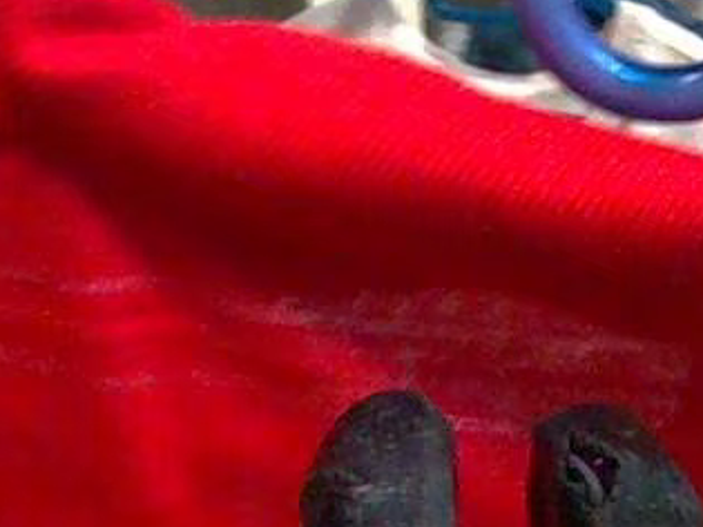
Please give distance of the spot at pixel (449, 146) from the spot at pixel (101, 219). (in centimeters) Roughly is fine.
5 centimeters
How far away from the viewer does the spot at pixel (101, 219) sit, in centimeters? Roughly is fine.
13 centimeters
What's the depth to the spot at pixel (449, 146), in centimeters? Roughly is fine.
11 centimeters
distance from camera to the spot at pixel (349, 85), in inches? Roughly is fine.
4 inches
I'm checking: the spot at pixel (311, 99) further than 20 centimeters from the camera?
no
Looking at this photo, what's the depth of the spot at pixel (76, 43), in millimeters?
113 millimeters
